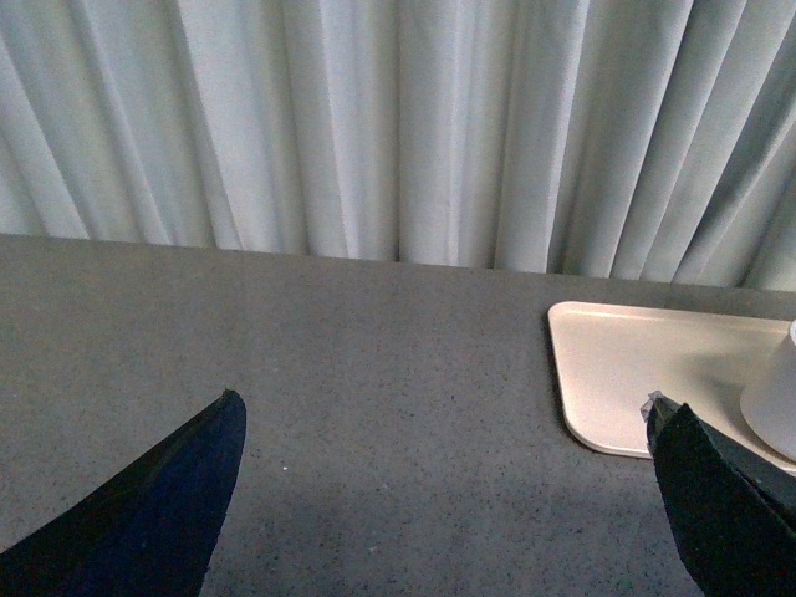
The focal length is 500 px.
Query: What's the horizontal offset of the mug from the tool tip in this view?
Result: 0.278 m right
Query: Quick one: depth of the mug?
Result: 0.379 m
